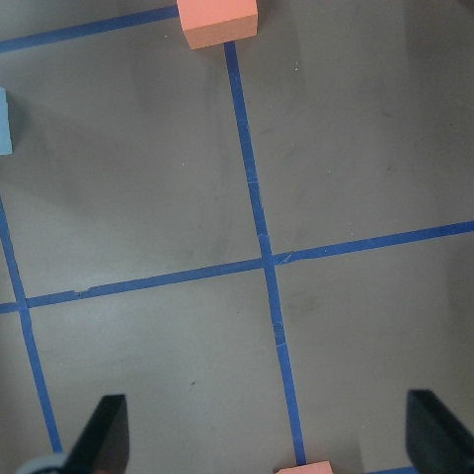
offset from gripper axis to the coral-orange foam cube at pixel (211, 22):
0.027 m left, 0.200 m up.
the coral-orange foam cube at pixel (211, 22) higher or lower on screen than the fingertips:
Higher.
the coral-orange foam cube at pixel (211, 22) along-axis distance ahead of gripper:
0.214 m.
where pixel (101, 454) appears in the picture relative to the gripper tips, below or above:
Below.
